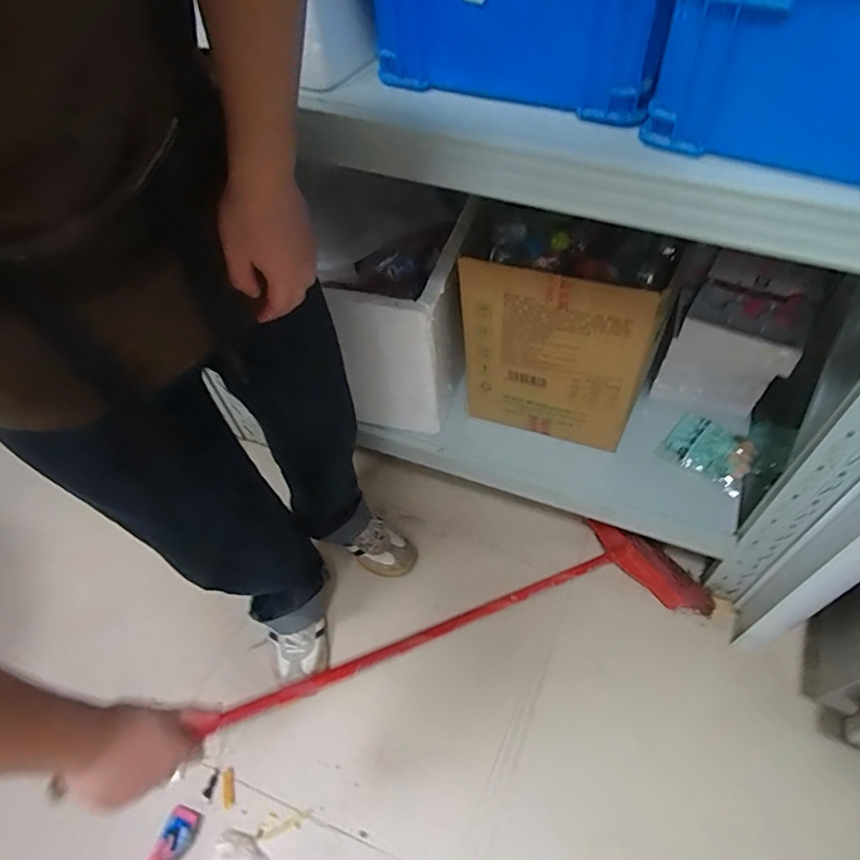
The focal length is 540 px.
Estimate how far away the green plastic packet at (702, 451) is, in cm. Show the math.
Endpoints: (673, 427), (751, 473)
Real size ~ 18.4 cm
Apparent size = sqrt((751 - 673)**2 + (473 - 427)**2) = 91 px
Depth = focal length * real size / apparent size = 540 * 18.4 / 91 = 109.2 cm
